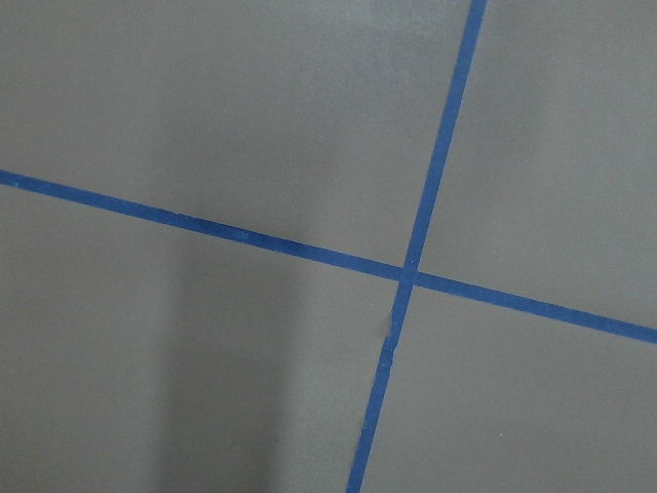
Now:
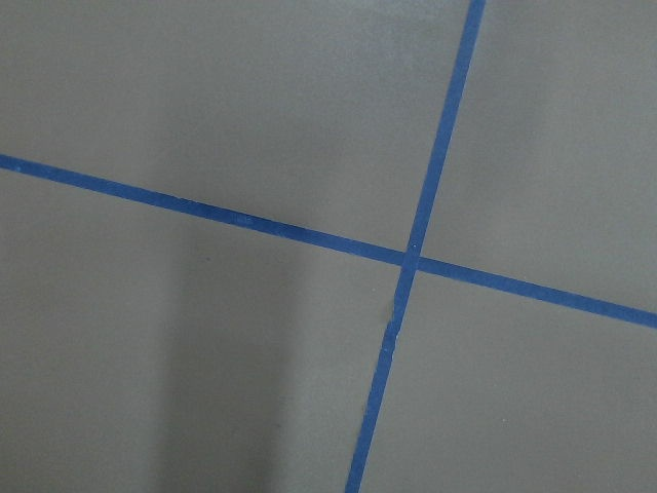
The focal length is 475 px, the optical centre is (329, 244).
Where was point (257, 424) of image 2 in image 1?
[255, 439]
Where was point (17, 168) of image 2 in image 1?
[16, 184]
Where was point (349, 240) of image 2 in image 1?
[347, 256]
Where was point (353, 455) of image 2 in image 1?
[351, 469]
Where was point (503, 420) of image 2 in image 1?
[501, 435]
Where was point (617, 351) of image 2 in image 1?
[614, 366]
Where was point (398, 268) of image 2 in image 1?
[396, 283]
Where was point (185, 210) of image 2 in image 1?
[183, 225]
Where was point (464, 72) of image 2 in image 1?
[461, 88]
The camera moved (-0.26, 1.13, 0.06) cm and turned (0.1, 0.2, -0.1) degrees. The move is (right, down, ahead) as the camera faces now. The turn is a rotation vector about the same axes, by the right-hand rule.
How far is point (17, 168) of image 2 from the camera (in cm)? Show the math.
In image 1: (16, 184)
Lens distortion: small
With the camera's turn undone = (16, 184) rotated by (-0.1, -0.2, 0.1) degrees = (14, 184)
Disparity in y = 184 − 168 = 16 px
Pixels from centre = 184 − 244 = -60 px
Depth = (focal length × move down − pixels from centre × move ahead) / disparity = (475 × 1.13 − (-60) × 0.06) / 16 = (536.75 − (-3.6)) / 16 = 540.35 / 16 = 33.8 cm
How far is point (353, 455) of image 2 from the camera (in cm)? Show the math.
In image 1: (351, 469)
Lens distortion: small
With the camera's turn undone = (351, 469) rotated by (-0.1, -0.2, 0.1) degrees = (349, 470)
Disparity in y = 470 − 455 = 15 px
Pixels from centre = 470 − 244 = 226 px
Depth = (focal length × move down − pixels from centre × move ahead) / disparity = (475 × 1.13 − 226 × 0.06) / 15 = (536.75 − 13.56) / 15 = 523.19 / 15 = 34.9 cm
